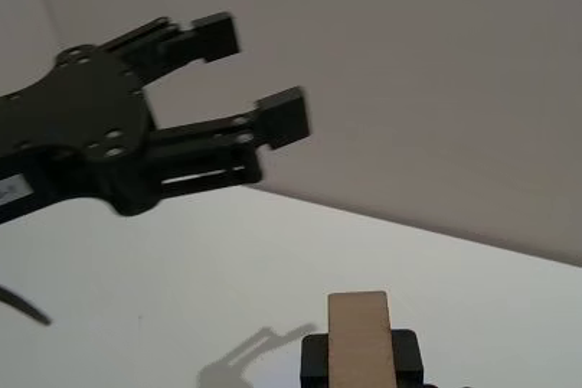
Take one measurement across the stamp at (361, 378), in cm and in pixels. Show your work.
Physical span ≈ 1.8 cm
Edges: (328, 380), (396, 377)
Span in the image = √((396 - 328)² + (380 - 377)²) = 68 px
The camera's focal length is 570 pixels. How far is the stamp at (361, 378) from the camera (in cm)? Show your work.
Depth = focal length × physical span / span in the image = 570 × 1.8 / 68 = 15.1 cm
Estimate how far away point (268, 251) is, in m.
0.497
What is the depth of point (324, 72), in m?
0.482
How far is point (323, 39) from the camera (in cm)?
46.5
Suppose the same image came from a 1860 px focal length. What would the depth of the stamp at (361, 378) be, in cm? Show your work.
Depth = focal length × physical span / span in the image = 1860 × 1.8 / 68 = 49.2 cm
